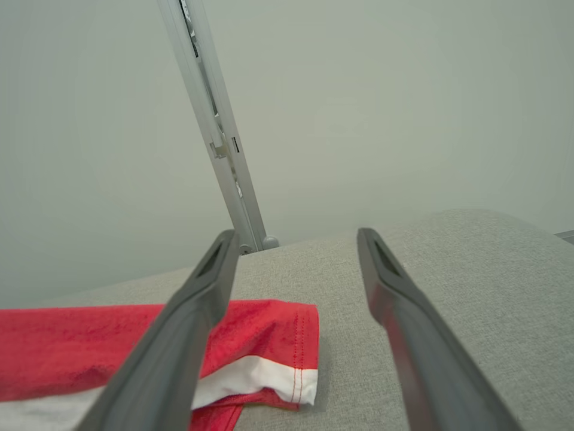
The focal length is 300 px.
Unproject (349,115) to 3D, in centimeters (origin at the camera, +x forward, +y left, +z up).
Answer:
(64.7, -13.8, 21.9)

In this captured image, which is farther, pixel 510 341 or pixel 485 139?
pixel 485 139

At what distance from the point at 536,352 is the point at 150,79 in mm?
713

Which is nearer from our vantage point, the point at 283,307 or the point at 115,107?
the point at 283,307

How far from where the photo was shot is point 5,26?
0.539 meters

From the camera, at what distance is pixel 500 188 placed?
2.371 ft

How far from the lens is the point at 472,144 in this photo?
67.7cm

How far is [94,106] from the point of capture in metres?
0.609

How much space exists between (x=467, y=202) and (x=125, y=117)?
0.824 metres

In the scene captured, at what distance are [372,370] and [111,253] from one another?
728 millimetres

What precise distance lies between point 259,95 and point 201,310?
0.615m

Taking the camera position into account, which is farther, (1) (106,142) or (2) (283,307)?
(1) (106,142)

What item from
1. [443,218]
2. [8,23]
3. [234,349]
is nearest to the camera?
[234,349]

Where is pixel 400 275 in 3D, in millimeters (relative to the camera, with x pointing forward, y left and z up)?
(85, -33, -17)

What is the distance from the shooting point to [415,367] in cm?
6.2

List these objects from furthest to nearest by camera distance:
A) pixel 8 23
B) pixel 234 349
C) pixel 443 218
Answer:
1. pixel 8 23
2. pixel 443 218
3. pixel 234 349

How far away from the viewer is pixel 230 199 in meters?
0.711

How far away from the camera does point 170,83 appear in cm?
60.1

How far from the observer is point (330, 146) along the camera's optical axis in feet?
2.206

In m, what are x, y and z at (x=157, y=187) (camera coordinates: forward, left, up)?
(0.685, 0.301, 0.066)

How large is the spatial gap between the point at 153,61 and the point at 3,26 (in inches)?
11.55

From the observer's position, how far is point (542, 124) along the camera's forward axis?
66.1 cm

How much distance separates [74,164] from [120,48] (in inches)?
10.88
